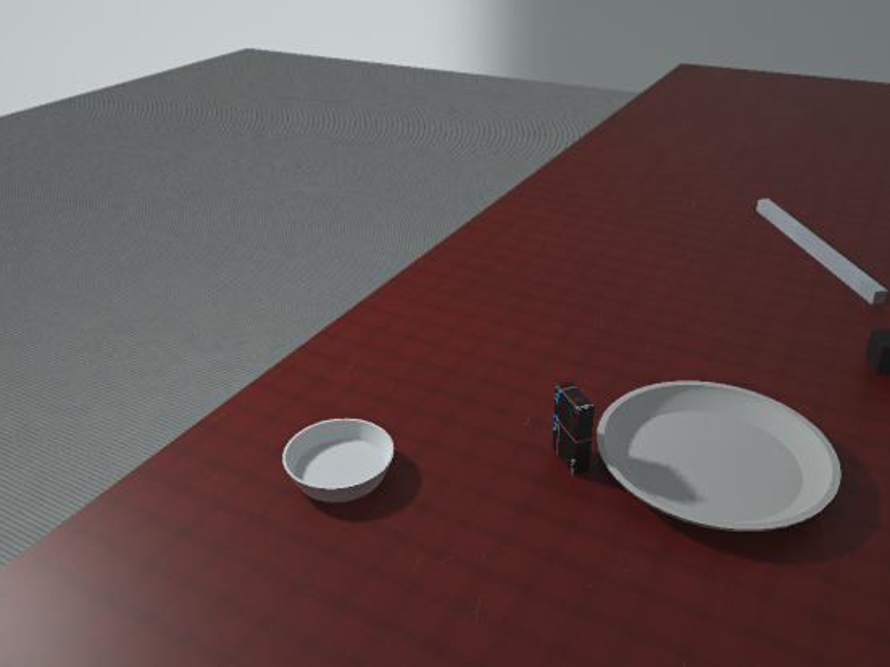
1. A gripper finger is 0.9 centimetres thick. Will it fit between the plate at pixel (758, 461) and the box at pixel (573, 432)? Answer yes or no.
No.
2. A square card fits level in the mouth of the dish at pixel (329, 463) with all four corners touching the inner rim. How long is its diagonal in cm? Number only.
7.0
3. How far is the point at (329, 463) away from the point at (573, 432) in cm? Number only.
16.5
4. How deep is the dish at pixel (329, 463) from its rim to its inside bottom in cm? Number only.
1.3
